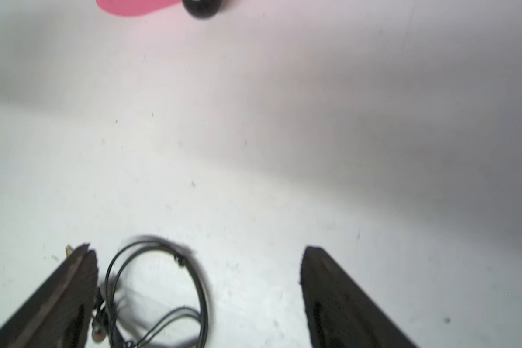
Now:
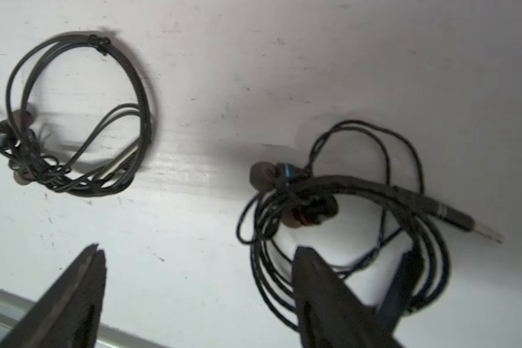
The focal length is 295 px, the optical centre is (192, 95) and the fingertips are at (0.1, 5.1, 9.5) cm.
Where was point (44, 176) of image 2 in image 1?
out of view
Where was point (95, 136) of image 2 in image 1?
[163, 326]
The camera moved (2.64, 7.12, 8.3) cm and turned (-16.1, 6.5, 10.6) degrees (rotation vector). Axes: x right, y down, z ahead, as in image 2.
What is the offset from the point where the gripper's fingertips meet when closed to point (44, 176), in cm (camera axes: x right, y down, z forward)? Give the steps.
Same point in image 1: out of view, so can't triangulate
Estimated depth ~ 14.8 cm
Right of the camera ~ -7.5 cm
Down from the camera ~ 3.8 cm
From the fingertips = (right, down, depth) - fingertips = (-7.5, 3.8, 14.8) - (0.1, 5.1, 9.5) = (-7.6, -1.3, 5.3) cm
Between the fingers? no
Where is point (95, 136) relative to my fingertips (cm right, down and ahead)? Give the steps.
Same point in image 1: (163, 326)
Lens distortion: small, but non-square pixels can throw off triangulation
Estimated depth ~ 15.0 cm
Right of the camera ~ -4.9 cm
Down from the camera ~ 1.9 cm
From the fingertips = (right, down, depth) - fingertips = (-4.9, 1.9, 15.0) - (0.1, 5.1, 9.5) = (-5.0, -3.2, 5.5) cm
Between the fingers? no
